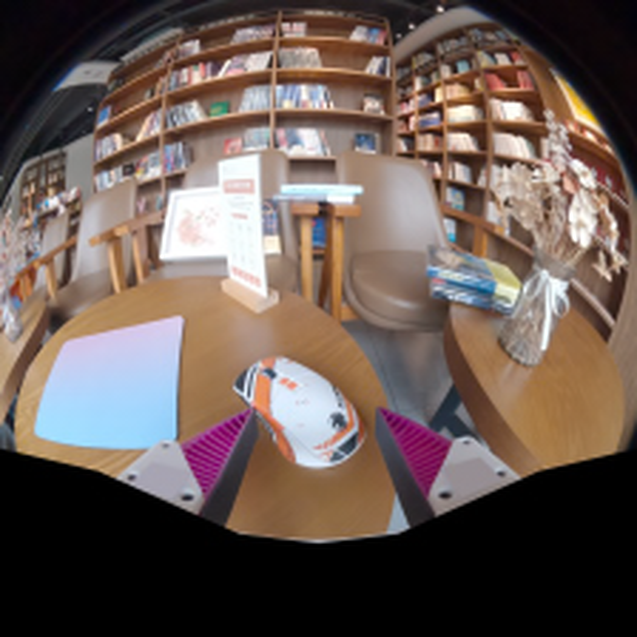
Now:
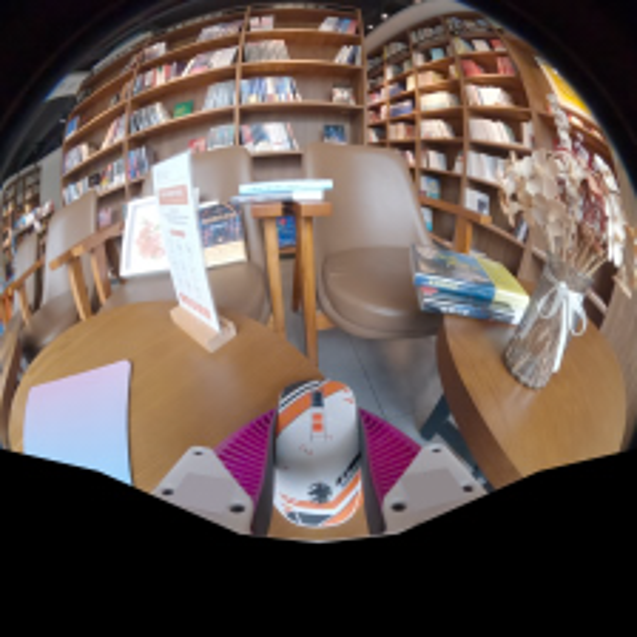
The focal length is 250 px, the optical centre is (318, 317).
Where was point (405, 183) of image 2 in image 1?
[428, 193]
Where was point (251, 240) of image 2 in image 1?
[286, 236]
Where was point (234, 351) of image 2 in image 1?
[276, 313]
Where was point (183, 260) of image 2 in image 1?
[242, 238]
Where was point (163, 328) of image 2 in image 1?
[213, 295]
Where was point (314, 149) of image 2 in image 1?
[346, 156]
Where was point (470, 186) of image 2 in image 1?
[493, 199]
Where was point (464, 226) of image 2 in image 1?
[481, 235]
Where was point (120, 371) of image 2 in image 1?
[174, 324]
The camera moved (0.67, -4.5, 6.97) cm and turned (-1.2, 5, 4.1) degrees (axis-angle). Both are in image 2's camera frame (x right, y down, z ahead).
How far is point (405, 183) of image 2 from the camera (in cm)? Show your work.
In image 1: (428, 193)
Lens distortion: too large to triangulate
Depth by eye ≈ 83.0 cm
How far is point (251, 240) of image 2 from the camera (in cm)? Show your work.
In image 1: (286, 236)
Lens distortion: small
Without the rotation = (286, 236) rotated by (1.2, -5, -4.1) degrees = (257, 232)
Disparity in y = 232 - 240 = -8 px, too small to triangulate
Depth by eye ≈ 74.0 cm
